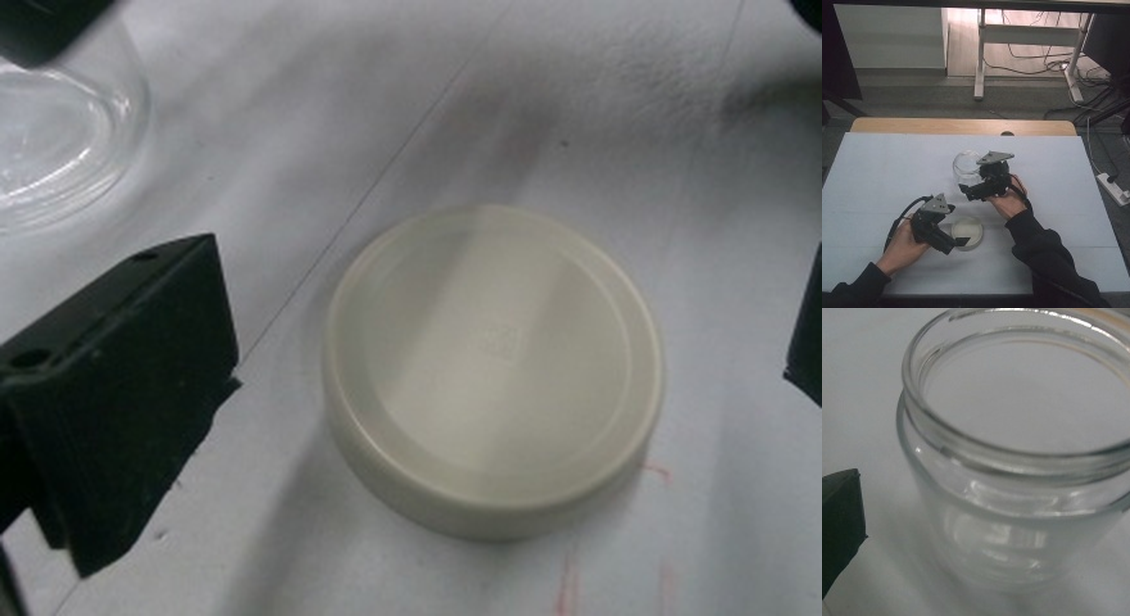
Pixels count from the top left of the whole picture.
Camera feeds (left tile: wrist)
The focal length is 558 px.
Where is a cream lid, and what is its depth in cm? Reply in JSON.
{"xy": [492, 368], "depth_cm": 12.7}
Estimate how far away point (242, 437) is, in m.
0.130
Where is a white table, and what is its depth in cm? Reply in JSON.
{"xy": [754, 155], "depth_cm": 20.9}
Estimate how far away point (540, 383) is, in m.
0.126
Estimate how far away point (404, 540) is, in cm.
12.3
